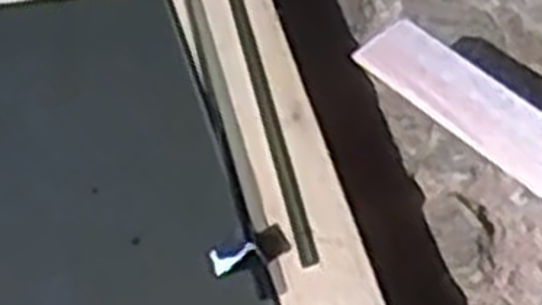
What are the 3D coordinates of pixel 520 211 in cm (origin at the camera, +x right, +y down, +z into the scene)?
(14.1, 3.3, 64.2)

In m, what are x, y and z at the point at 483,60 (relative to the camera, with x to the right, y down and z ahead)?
(0.129, -0.056, 0.699)

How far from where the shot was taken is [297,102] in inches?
25.19

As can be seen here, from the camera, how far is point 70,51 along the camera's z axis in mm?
680

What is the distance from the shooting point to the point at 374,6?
2.439ft

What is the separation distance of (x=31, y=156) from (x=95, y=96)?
5.1 cm

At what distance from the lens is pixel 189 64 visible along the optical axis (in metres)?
0.666

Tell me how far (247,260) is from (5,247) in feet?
0.442

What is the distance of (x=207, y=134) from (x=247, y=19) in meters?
0.087

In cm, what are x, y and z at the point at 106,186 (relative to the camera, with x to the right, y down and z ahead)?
(-8.8, 1.8, 62.1)

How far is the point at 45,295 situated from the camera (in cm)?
58.6

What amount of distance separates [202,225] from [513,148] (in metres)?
0.168

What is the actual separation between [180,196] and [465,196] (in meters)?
0.163

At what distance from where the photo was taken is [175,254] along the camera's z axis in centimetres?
58.6

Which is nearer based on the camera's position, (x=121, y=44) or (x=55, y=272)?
(x=55, y=272)

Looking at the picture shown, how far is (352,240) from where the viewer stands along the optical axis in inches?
22.89

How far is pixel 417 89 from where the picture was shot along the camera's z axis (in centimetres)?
63.4

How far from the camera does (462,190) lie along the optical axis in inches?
25.61

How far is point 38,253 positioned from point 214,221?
0.312 feet
